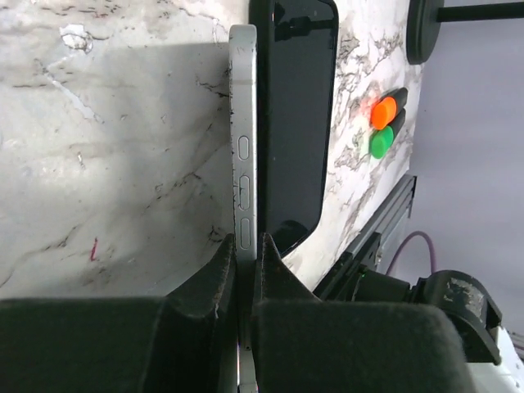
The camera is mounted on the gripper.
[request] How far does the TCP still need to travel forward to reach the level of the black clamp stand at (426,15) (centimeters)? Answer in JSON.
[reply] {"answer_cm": 31.6}
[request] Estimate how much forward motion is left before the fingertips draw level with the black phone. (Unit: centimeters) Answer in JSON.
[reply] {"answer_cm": 9.0}
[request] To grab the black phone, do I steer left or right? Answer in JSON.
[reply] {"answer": "right"}
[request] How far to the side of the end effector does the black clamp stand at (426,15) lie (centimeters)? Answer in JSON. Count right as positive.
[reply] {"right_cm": 19.4}
